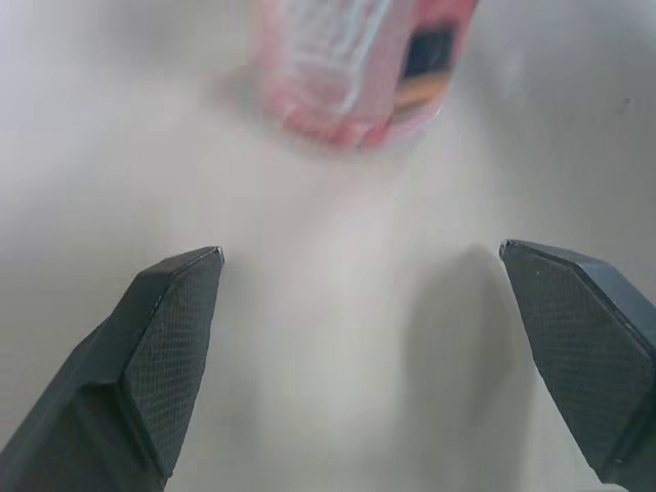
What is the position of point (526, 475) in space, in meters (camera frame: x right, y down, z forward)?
(0.041, 0.049, 0.083)

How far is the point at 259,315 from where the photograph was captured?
96 millimetres

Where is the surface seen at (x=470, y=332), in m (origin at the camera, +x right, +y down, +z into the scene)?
(0.034, 0.022, 0.097)

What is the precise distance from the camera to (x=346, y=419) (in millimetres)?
88

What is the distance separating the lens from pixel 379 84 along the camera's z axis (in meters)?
0.10

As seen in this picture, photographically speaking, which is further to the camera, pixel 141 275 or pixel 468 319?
pixel 468 319

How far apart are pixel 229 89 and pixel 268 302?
69mm

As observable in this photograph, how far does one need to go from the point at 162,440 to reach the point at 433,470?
5.5cm

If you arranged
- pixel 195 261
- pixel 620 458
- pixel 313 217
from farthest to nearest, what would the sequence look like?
1. pixel 313 217
2. pixel 195 261
3. pixel 620 458

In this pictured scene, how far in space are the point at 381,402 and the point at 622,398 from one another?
4.5 centimetres

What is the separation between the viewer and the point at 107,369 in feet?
0.19

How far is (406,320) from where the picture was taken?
99mm

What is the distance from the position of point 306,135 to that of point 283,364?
0.214ft

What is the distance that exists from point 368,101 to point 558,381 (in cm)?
7.9

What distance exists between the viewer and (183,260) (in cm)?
8.3

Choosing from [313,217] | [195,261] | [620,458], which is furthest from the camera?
[313,217]

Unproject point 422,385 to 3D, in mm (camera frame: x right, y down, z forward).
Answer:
(21, 32, 92)

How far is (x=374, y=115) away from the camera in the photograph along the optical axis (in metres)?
0.11

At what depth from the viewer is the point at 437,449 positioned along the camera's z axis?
0.281ft

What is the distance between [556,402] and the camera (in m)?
0.08

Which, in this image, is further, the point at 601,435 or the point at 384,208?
the point at 384,208

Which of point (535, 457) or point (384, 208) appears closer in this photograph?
point (535, 457)

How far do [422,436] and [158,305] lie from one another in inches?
2.41
